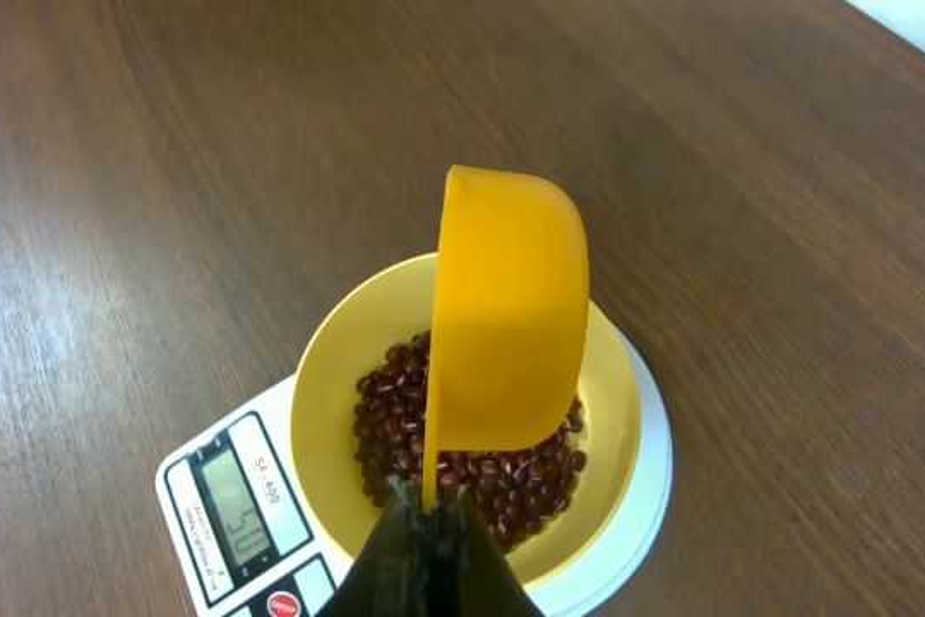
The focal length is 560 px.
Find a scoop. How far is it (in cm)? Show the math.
Pixel: (509, 300)
Endpoints: (432, 337), (584, 350)
Size in the image = √((584 − 432)² + (350 − 337)²) = 153 px
Real size ≈ 3.1 cm
Distance = focal length × real size / size in the image = 560 × 3.1 / 153 = 11.3 cm
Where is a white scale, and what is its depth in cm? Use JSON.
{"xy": [262, 566], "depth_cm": 23.8}
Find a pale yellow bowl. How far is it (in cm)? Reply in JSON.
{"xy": [384, 311], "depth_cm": 22.4}
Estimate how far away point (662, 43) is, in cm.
35.4
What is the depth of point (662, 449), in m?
0.219
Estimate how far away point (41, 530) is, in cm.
27.8
